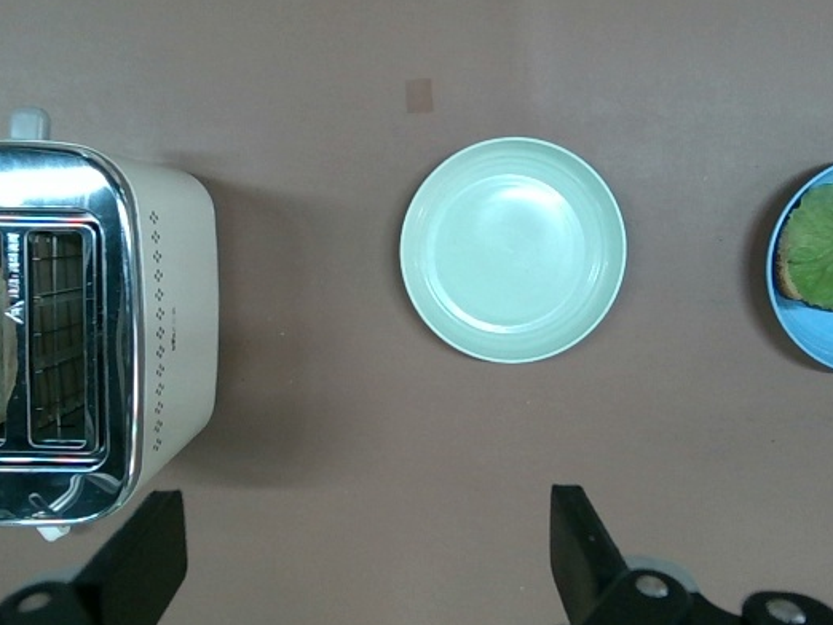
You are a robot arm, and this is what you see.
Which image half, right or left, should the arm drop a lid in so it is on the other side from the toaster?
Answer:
Right
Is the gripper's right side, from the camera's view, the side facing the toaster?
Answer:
No
